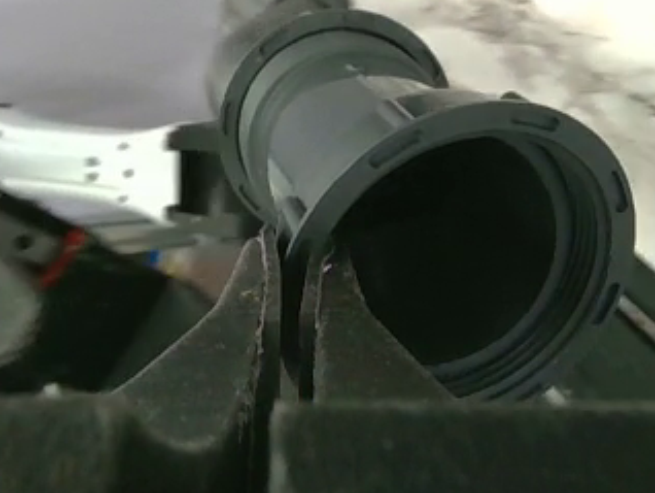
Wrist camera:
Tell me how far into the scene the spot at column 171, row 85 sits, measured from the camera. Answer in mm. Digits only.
794
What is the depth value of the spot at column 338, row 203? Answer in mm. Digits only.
136
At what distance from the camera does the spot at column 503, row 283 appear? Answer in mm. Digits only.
177
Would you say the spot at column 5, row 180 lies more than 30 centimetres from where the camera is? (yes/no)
Yes.
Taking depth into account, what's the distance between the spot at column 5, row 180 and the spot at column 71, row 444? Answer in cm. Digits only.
57.0
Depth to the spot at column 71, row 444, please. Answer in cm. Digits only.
3.5
